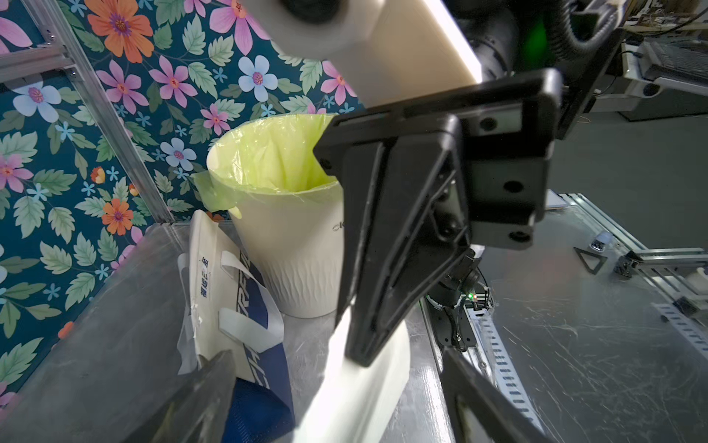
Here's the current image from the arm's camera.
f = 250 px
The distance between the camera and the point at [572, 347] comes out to 0.459 m.
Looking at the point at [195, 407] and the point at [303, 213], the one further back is the point at [303, 213].
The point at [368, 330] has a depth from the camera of 0.094 m.
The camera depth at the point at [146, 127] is 0.607 m.
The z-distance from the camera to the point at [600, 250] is 0.631 m.
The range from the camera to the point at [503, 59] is 0.141 m.
